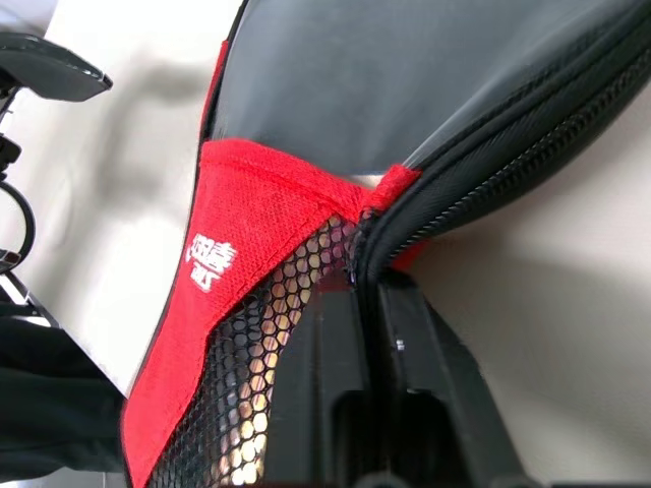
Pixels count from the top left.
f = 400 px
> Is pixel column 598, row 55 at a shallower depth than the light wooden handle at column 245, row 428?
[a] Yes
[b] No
[a]
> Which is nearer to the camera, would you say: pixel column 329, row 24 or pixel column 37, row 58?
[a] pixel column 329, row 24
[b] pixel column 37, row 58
[a]
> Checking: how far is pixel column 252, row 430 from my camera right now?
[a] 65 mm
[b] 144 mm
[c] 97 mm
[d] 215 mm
[c]
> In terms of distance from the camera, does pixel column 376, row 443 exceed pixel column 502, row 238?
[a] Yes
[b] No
[b]
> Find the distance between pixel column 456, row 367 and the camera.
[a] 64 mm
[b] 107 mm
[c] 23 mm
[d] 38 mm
[a]
